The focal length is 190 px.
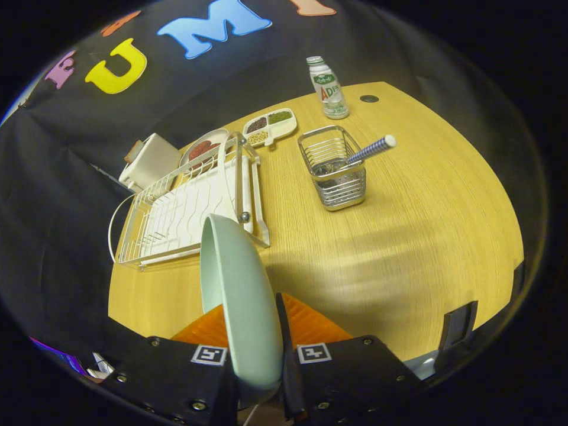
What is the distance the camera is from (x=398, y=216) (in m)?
0.243

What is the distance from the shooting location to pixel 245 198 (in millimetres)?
348

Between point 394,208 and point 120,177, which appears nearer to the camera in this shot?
point 394,208

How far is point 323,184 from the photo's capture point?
0.262m

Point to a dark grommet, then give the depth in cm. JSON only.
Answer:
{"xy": [369, 99], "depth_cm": 42.3}

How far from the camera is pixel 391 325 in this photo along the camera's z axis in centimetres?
16.4

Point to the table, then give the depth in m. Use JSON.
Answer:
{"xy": [412, 249], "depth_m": 0.209}

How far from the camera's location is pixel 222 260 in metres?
0.092

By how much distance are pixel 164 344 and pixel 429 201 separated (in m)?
0.336

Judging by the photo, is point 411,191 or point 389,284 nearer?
point 389,284

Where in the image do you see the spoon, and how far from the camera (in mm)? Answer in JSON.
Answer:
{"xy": [369, 151], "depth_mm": 174}

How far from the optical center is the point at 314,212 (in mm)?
305

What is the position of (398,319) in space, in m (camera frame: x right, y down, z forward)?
(0.140, 0.139, 0.165)

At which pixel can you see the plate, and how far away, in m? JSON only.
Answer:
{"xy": [241, 295], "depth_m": 0.080}

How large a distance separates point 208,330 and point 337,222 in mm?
240

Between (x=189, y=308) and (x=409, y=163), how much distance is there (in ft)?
1.623

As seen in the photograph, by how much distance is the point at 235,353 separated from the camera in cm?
5.6

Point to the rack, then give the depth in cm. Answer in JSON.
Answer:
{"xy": [182, 206], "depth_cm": 43.9}

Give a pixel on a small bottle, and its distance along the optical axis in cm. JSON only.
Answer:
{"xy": [326, 89], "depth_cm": 32.8}

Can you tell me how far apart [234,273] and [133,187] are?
1.834 feet

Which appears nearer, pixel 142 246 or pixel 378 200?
pixel 378 200

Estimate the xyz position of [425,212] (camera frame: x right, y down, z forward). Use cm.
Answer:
(20.7, -0.4, 22.6)

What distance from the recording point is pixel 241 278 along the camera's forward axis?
87mm
